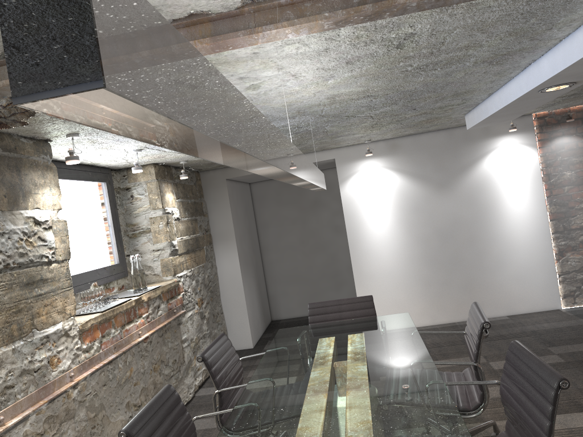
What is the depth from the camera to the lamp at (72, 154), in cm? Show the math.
Edges: (71, 132), (72, 164)
Physical span parallel to the image plane ~ 18.3 cm
Span in pixels = sqrt((72 - 71)**2 + (164 - 132)**2) = 32 px
Focal length ~ 500 px
Distance from the camera = focal length * physical span / span in pixels = 500 * 18.3 / 32 = 285.9 cm
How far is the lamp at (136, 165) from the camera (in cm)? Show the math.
Edges: (137, 149), (137, 173)
Physical span parallel to the image plane ~ 18.2 cm
Span in pixels = 173 - 149 = 24 px
Distance from the camera = focal length * physical span / span in pixels = 500 * 18.2 / 24 = 379.2 cm
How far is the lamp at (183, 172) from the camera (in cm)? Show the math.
Edges: (182, 161), (184, 179)
Physical span parallel to the image plane ~ 17.6 cm
Span in pixels = sqrt((184 - 182)**2 + (179 - 161)**2) = 18 px
Distance from the camera = focal length * physical span / span in pixels = 500 * 17.6 / 18 = 488.9 cm
